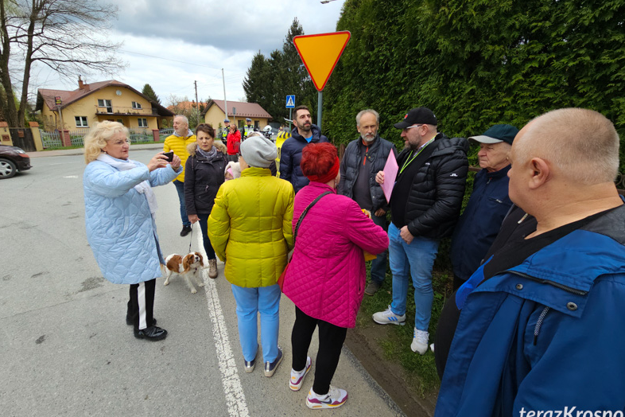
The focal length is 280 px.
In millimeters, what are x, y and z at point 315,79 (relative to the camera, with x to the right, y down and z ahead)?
(28, -1611, 3458)

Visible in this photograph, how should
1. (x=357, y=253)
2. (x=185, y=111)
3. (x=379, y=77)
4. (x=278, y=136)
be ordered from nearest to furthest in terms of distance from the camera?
1. (x=357, y=253)
2. (x=379, y=77)
3. (x=278, y=136)
4. (x=185, y=111)

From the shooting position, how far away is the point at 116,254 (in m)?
2.43

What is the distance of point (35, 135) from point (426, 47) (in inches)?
994

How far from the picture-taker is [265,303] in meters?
2.28

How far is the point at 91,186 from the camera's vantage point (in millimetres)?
2228

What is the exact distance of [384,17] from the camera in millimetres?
4405

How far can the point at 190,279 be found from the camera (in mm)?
3649

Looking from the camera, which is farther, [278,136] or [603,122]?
[278,136]

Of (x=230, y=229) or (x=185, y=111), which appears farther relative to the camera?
(x=185, y=111)

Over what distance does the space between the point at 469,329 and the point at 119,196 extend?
103 inches

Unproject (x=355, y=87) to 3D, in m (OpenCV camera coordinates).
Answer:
(0.82, -2.38, 5.46)

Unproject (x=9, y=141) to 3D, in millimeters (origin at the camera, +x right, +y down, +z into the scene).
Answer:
(-18517, -4117, 16794)

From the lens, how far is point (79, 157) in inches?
632

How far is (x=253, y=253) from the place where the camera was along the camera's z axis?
6.83 ft

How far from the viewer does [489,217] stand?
2.04m

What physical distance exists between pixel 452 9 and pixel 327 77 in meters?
1.43

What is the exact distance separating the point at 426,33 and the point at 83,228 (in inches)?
254

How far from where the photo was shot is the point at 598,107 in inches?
85.0

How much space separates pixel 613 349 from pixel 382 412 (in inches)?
70.3

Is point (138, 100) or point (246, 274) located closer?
point (246, 274)

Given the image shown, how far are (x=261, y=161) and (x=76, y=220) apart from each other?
5889mm

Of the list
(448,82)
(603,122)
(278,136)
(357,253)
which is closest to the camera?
(603,122)
